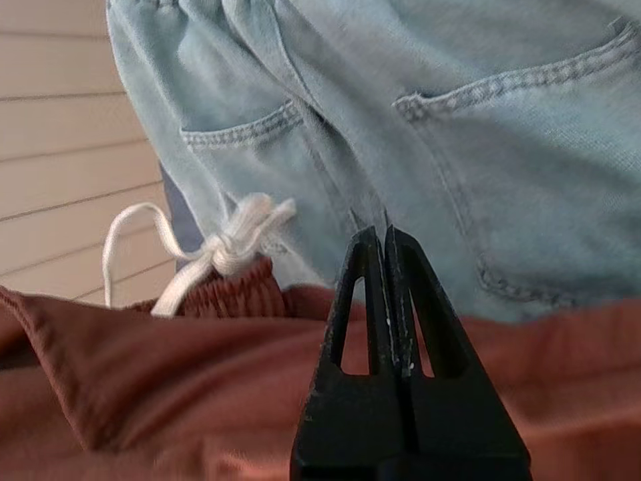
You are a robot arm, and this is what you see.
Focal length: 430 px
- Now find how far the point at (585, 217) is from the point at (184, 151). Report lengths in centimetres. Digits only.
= 27.1
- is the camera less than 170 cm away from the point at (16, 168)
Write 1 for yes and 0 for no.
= 1
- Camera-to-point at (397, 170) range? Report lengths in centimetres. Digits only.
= 24.4
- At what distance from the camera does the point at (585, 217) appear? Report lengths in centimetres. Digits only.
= 18.9
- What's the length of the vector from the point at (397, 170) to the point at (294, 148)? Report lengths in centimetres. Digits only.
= 7.1
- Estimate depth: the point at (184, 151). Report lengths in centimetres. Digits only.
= 33.2
